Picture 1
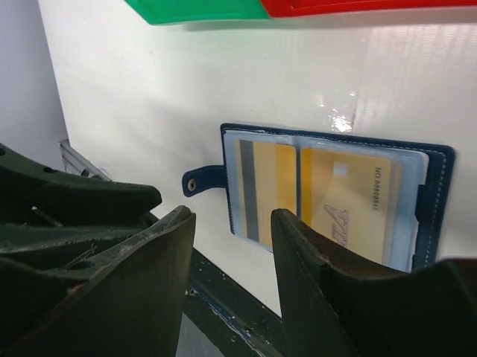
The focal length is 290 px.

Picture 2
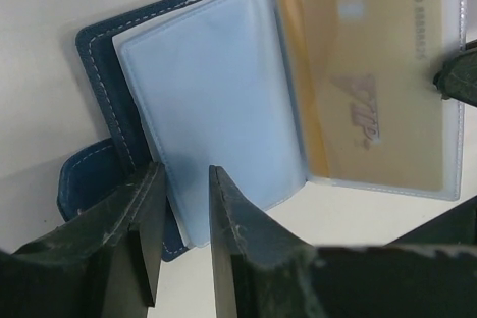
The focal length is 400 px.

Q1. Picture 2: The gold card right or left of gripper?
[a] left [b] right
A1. [b]

